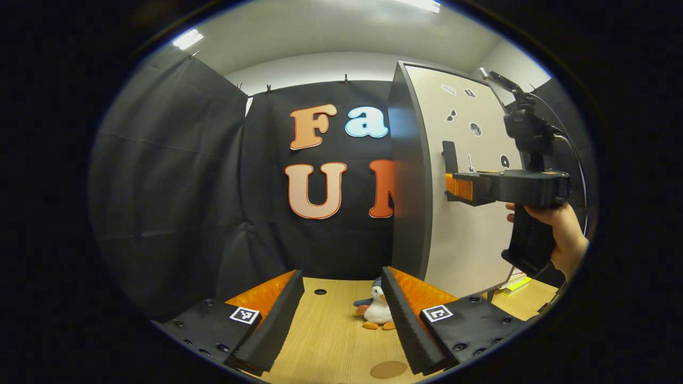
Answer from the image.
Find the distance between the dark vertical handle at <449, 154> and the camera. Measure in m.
Close to 0.318 m.
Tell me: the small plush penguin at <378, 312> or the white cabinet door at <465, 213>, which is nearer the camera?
the white cabinet door
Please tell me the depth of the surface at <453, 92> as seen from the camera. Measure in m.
Estimated at 0.346 m.
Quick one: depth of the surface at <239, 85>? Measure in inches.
About 35.5 in from the camera.
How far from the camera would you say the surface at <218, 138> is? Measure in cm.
Roughly 69.5 cm.
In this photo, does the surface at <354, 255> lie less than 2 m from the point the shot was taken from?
Yes.
